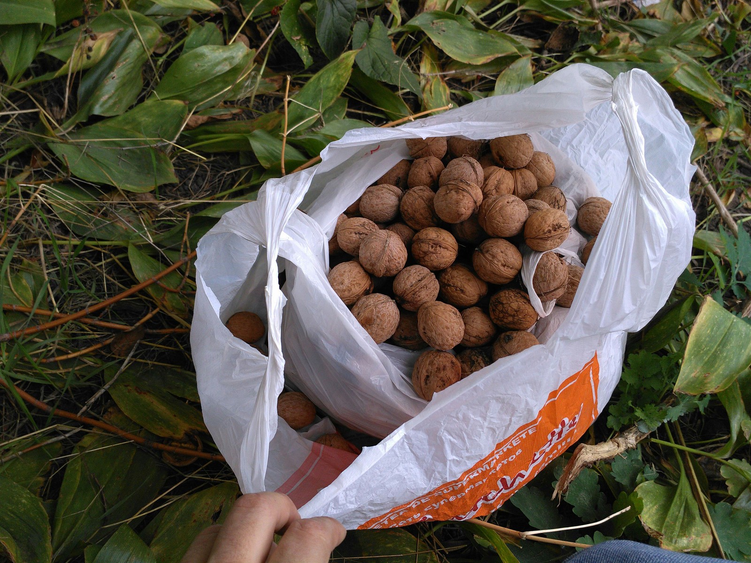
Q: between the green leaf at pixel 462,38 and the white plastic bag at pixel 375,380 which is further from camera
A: the green leaf
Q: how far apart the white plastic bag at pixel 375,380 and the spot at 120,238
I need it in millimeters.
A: about 272 mm
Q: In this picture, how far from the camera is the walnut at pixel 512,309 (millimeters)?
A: about 448 mm
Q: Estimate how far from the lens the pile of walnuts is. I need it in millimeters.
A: about 478 mm
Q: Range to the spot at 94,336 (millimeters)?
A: about 531 mm
